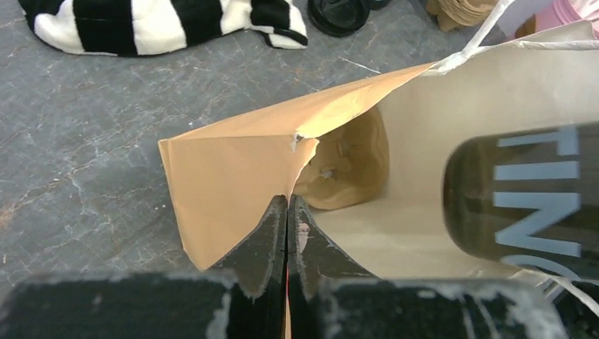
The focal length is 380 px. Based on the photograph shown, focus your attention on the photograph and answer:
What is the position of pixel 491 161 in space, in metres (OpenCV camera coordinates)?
(0.091, -0.004, 0.181)

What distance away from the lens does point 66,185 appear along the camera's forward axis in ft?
1.17

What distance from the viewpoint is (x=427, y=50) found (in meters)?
0.63

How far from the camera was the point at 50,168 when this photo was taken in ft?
1.17

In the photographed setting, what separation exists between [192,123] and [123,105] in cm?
7.6

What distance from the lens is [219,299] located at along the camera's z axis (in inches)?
1.32

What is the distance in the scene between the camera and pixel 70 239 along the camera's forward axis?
339mm

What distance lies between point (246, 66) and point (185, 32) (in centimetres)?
8.6

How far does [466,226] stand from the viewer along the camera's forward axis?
0.19 metres

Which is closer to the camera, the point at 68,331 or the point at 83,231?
the point at 68,331

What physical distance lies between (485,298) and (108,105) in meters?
0.44

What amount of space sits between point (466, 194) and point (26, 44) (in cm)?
45.5

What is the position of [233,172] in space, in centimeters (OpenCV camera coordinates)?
(-3.3, 0.2, 18.5)

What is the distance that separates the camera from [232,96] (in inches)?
18.07

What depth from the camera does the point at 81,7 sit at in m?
0.37

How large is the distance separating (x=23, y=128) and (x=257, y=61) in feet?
0.89

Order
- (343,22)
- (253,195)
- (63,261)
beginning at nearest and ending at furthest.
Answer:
(253,195) < (63,261) < (343,22)

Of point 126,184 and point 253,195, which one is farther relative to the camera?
point 126,184

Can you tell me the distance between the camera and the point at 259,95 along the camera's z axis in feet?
1.55

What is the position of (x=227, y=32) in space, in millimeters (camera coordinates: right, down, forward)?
(-94, -178, 481)

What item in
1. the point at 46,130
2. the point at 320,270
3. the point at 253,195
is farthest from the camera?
the point at 46,130

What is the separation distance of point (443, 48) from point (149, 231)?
21.63 inches

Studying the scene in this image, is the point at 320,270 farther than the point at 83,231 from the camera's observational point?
No
